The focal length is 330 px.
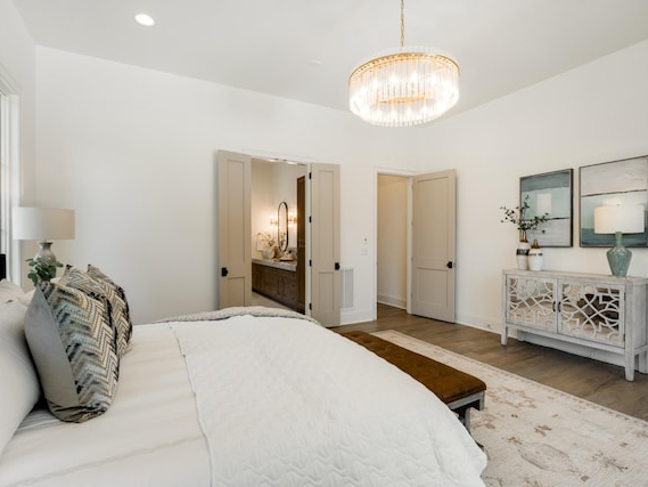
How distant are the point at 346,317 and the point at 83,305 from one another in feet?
13.0

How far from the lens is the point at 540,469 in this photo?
180 cm

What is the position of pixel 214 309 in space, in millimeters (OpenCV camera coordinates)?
(-1294, 782, 3908)

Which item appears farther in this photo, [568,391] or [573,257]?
[573,257]

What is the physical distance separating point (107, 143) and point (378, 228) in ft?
15.6

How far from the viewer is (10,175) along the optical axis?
272 cm

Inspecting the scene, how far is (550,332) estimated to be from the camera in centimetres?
347

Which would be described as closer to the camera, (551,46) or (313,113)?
(551,46)

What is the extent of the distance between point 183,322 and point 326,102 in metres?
3.51

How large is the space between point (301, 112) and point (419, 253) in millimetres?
2840

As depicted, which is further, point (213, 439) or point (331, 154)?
point (331, 154)

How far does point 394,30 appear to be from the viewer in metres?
2.94

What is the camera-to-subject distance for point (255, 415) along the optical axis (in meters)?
1.05

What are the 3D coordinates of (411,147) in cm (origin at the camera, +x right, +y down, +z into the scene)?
(144, -157, 542)

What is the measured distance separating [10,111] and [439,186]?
4929mm

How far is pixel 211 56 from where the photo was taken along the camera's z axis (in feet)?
11.2

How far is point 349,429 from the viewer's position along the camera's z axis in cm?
105

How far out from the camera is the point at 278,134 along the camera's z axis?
4376mm

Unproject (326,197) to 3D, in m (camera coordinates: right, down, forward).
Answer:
(0.03, -0.63, 4.59)

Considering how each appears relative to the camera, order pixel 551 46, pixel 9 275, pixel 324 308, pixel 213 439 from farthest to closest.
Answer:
pixel 324 308 > pixel 551 46 > pixel 9 275 > pixel 213 439

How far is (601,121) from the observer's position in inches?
136

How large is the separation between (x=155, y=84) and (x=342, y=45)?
2122 millimetres

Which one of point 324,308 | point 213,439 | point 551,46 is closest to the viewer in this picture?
point 213,439
